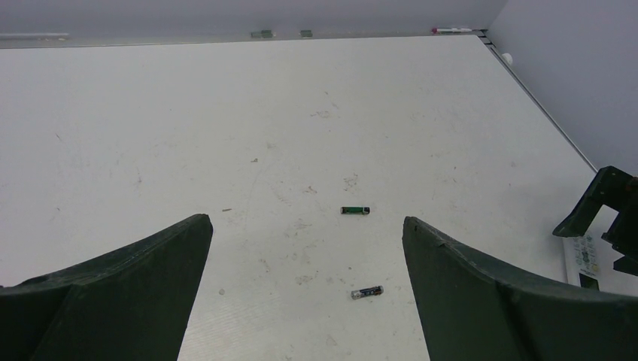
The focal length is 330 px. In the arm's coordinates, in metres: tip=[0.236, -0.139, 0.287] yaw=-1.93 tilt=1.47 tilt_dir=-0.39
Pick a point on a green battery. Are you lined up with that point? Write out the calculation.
Green battery: at (346, 210)
Where the gripper would land if it went straight down: (260, 326)
Gap right in the picture ~ 0.108 m
Gap up in the picture ~ 0.164 m
Picture right, in the arm's axes = (cos(yaw), sin(yaw)) = (cos(-1.93), sin(-1.93)) = (-0.352, -0.936)
Picture up, in the arm's axes = (-sin(yaw), cos(yaw)) = (0.936, -0.352)
Move = gap right * picture right + gap up * picture up = 0.108 * (-0.352, -0.936) + 0.164 * (0.936, -0.352) = (0.115, -0.159) m
Target = tip + move = (0.236, -0.139) + (0.115, -0.159) = (0.351, -0.298) m
Length of the move = sqrt(0.115**2 + (-0.159)**2) = 0.196 m
Lined up (within 0.02 m)? 0.196 >= 0.02, so no
